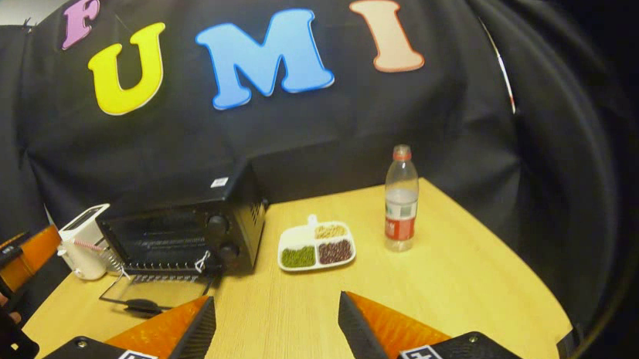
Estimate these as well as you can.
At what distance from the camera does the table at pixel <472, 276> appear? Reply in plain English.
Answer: I'd say 352 millimeters.
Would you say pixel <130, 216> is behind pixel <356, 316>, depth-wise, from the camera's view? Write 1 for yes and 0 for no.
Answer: 1
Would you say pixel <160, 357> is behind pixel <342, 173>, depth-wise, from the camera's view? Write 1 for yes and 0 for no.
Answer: 0
